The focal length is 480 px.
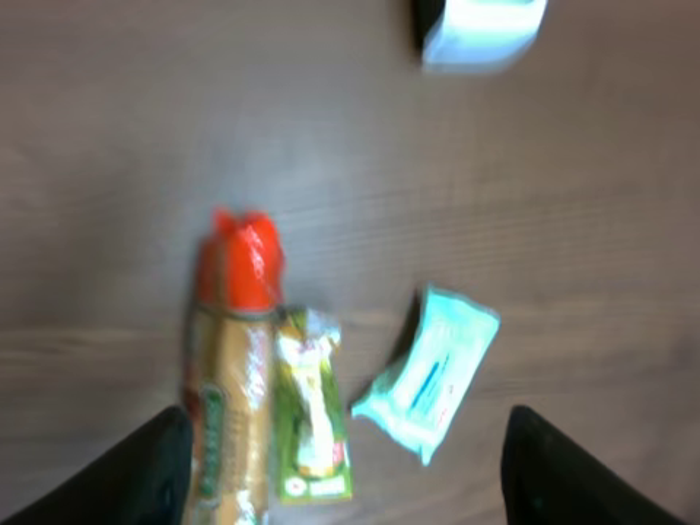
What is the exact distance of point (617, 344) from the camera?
48.6 cm

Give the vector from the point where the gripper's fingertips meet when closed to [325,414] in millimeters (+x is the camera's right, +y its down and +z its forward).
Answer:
(-14, 71, 231)

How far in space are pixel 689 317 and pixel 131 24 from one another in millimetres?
603

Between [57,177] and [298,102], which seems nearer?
[57,177]

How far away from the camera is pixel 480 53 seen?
392 mm

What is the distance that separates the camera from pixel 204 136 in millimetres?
354

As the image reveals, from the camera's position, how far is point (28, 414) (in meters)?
0.32

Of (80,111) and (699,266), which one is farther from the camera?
(699,266)

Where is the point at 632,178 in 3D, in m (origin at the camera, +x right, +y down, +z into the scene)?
(0.290, -0.086, 0.491)

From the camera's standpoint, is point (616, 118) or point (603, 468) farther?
point (616, 118)

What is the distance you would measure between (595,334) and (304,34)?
39.4 centimetres

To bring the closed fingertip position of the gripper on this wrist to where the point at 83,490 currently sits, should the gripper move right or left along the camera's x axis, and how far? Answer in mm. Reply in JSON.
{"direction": "left", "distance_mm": 32}

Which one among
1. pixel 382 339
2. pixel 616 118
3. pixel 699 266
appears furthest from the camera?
pixel 699 266

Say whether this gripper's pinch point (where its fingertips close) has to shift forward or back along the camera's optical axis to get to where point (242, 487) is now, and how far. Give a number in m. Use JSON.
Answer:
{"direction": "forward", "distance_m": 0.211}

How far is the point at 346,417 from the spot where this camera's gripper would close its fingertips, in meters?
0.31

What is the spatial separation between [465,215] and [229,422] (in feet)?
0.86

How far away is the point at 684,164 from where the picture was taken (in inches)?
20.26

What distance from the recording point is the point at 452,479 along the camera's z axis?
426mm

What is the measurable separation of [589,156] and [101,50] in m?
0.44

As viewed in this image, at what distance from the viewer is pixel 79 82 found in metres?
0.33

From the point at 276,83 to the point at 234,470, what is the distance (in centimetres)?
28.4

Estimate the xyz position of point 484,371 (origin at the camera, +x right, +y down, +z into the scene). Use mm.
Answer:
(123, 99, 435)

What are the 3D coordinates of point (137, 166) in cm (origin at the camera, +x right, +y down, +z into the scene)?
(-15.4, -6.9, 33.9)

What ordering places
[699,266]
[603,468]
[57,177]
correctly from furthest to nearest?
[699,266], [57,177], [603,468]

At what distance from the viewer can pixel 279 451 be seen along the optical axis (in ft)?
1.08

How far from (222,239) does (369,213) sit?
135 millimetres

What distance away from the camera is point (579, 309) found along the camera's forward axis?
18.51 inches
